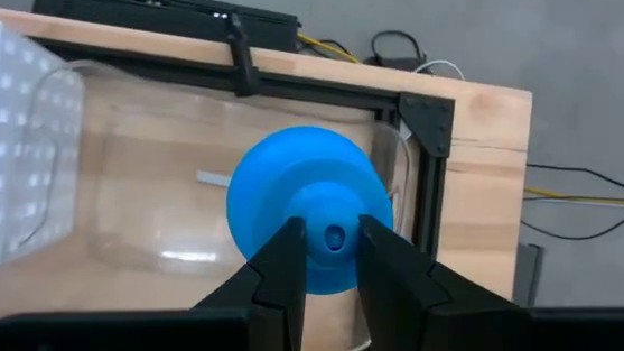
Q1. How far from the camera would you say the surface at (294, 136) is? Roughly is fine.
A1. The distance from the camera to the surface at (294, 136) is 0.13 meters.

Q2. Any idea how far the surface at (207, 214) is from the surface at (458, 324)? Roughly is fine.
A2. The 3D distance between the surface at (207, 214) and the surface at (458, 324) comes to 0.32 meters.

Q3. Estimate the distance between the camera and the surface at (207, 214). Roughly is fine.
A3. The z-distance from the camera to the surface at (207, 214) is 0.34 meters.

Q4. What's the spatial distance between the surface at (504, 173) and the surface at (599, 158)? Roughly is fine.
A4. The surface at (504, 173) and the surface at (599, 158) sit about 1.29 meters from each other.

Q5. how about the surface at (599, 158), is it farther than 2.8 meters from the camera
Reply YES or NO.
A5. NO.

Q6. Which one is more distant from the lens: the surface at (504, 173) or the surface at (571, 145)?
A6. Between the surface at (571, 145) and the surface at (504, 173), the one that lies farther from the camera is the surface at (571, 145).

